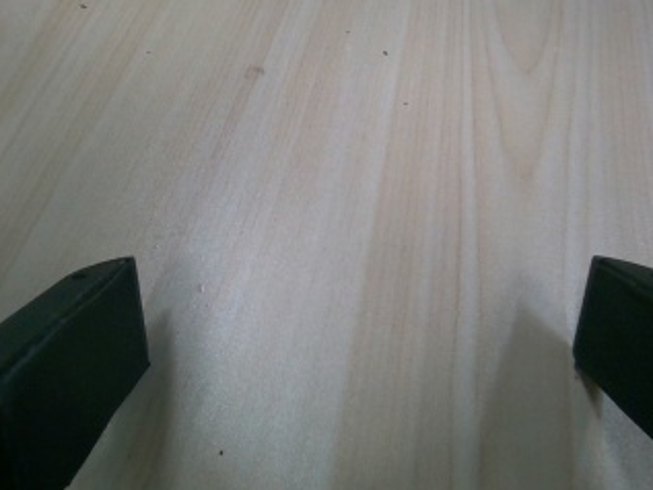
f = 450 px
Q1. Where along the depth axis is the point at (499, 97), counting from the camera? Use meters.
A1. 0.133 m

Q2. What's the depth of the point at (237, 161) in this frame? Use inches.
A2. 4.7 in

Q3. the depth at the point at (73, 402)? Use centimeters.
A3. 6.3 cm

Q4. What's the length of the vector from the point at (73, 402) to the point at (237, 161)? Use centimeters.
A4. 7.4 cm

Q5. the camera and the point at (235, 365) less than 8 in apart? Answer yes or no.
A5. Yes

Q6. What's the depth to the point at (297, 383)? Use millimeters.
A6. 94 mm

